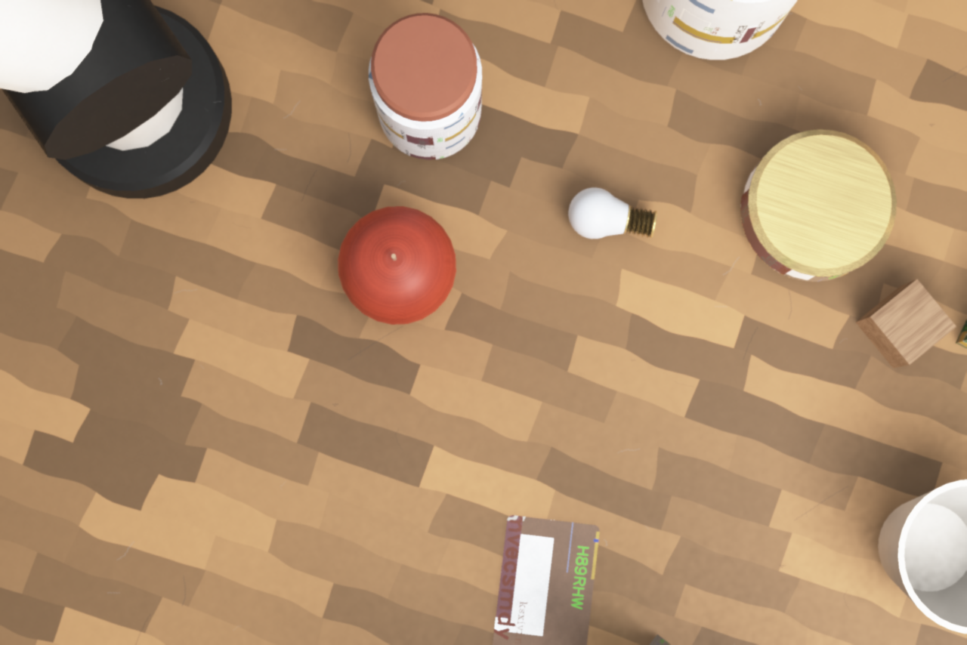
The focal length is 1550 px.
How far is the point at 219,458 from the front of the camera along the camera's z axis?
90.2 centimetres

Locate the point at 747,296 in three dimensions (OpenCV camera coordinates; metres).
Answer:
(0.156, -0.015, 0.911)

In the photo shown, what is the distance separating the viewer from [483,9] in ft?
3.038

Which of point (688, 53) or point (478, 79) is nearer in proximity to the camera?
point (478, 79)

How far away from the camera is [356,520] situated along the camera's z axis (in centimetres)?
89.9

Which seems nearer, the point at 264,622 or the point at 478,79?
the point at 478,79

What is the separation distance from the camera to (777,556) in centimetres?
89.8

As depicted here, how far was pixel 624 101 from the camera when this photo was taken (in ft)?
3.023

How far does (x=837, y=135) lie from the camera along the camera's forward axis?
885 millimetres

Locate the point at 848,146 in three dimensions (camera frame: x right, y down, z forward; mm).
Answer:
(209, -100, 884)

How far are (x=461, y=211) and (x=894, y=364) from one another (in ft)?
0.880

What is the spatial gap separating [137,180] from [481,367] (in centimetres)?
22.5

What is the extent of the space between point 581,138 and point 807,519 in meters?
0.260

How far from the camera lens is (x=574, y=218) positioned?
2.927 ft

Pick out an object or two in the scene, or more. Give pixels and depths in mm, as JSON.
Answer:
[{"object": "can", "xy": [818, 205], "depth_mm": 881}, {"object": "jar", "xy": [426, 85], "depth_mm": 809}]

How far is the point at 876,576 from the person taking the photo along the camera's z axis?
35.33 inches

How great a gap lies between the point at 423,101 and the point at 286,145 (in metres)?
0.139
